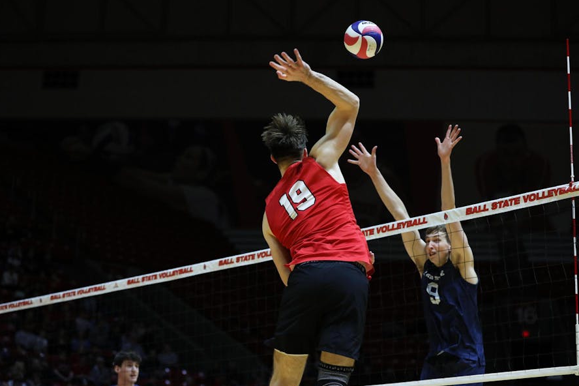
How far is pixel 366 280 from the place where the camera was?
8952mm

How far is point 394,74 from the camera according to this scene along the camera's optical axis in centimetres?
4359

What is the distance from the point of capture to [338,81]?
4306cm

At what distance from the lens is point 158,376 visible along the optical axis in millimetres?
31389

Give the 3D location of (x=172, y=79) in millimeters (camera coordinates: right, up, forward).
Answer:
(-3171, 3065, 44724)

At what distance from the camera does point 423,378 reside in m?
12.4

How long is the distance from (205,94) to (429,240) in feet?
106

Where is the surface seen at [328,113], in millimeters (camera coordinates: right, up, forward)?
(1021, 2085, 43439)

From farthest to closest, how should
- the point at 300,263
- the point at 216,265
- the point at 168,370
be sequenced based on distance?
the point at 168,370 > the point at 216,265 > the point at 300,263

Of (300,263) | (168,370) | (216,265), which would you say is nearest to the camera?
(300,263)

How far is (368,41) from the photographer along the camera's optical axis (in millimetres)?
11321

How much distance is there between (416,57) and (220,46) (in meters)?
5.25

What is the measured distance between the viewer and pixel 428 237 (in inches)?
499

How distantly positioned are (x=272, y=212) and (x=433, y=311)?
10.6 ft

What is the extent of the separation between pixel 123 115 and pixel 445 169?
33250 mm

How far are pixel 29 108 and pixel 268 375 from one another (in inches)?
541

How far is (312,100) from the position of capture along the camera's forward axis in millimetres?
43971

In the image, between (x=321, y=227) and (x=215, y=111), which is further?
(x=215, y=111)

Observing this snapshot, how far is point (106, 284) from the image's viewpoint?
16.3 m

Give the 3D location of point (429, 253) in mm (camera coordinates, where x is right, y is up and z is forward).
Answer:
(1072, -467, 12655)

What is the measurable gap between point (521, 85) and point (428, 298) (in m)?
30.7

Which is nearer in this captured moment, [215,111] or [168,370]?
[168,370]

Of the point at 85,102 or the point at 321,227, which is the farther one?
the point at 85,102
